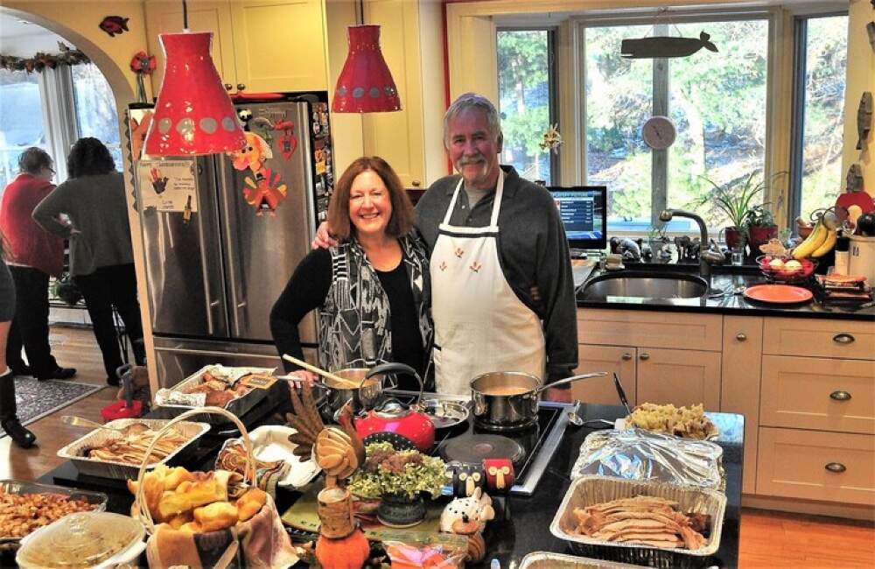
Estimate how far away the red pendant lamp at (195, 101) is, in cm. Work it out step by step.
Edges: (195, 32), (195, 156)
Actual size ~ 25.8 cm
Size in pixels = 156 - 32 = 124 px
Focal length ~ 850 px
Depth = focal length * actual size / size in pixels = 850 * 25.8 / 124 = 176.9 cm
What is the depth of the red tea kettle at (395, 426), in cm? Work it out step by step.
Edges: (355, 420), (435, 431)
Actual size ~ 17.7 cm
Size in pixels = sqrt((435 - 355)**2 + (431 - 420)**2) = 81 px
Depth = focal length * actual size / size in pixels = 850 * 17.7 / 81 = 185.7 cm
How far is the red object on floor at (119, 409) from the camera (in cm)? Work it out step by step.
Edges: (100, 412), (143, 406)
Actual size ~ 18.3 cm
Size in pixels = sqrt((143 - 100)**2 + (412 - 406)**2) = 43 px
Depth = focal length * actual size / size in pixels = 850 * 18.3 / 43 = 361.7 cm
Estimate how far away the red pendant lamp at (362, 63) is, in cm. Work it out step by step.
Edges: (365, 24), (365, 113)
Actual size ~ 30.3 cm
Size in pixels = 113 - 24 = 89 px
Depth = focal length * actual size / size in pixels = 850 * 30.3 / 89 = 289.4 cm
